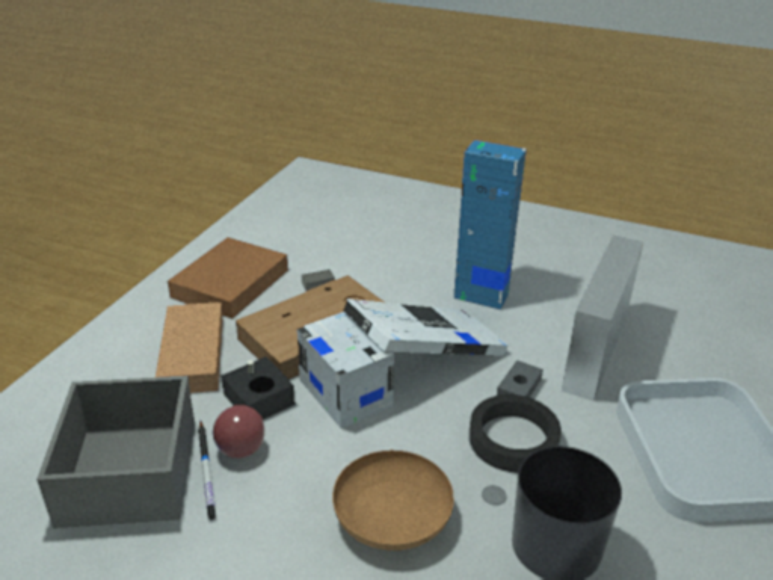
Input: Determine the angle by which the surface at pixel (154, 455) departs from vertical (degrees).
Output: 90°
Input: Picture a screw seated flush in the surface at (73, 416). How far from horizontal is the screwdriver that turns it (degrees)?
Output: 1°
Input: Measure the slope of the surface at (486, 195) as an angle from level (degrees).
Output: 90°
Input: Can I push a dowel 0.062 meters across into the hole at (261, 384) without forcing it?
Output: no
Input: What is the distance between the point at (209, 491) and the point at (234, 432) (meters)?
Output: 0.065 meters
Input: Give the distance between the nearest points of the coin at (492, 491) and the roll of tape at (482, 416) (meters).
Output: 0.024 meters
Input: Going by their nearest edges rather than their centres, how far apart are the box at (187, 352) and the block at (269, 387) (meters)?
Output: 0.008 meters
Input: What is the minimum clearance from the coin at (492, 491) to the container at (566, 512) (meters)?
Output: 0.025 meters
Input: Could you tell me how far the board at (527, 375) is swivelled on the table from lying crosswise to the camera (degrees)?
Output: 60°
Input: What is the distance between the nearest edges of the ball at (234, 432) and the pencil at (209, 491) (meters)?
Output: 0.014 meters
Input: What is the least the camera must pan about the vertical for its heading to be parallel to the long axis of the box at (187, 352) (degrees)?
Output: 8°
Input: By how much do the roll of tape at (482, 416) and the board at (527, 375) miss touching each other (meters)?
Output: 0.006 meters
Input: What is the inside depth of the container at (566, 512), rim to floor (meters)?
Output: 0.085 meters
